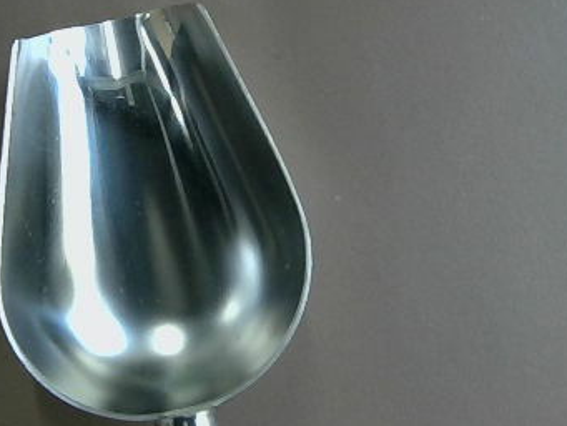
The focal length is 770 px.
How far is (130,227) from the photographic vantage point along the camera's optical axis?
0.853 ft

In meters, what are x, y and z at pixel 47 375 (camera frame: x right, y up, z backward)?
(-0.070, -0.048, -0.224)

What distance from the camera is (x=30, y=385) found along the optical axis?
26.5 centimetres

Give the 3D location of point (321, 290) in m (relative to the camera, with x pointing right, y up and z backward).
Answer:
(0.013, -0.027, -0.275)

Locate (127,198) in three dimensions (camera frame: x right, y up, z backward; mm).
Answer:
(-54, 5, -262)

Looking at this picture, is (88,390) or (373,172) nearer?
(88,390)

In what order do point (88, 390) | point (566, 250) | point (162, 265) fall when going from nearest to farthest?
point (88, 390)
point (162, 265)
point (566, 250)

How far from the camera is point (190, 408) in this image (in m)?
0.23

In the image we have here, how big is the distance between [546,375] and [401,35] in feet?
0.42

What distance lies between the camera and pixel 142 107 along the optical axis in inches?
10.63

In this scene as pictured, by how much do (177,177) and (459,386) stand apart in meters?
0.12

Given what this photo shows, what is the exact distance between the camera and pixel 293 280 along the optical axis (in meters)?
0.25

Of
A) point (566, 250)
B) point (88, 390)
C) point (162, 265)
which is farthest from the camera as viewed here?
point (566, 250)

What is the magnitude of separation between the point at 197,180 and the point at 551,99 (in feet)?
0.43

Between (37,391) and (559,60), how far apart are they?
0.728 ft

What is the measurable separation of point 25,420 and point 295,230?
115 mm

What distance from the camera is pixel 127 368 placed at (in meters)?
0.24

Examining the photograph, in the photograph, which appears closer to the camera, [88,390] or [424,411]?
[88,390]

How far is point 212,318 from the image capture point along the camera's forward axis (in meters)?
0.26

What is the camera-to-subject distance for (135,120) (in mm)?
269

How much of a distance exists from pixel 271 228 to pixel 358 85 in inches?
2.70

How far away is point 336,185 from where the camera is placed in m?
0.28
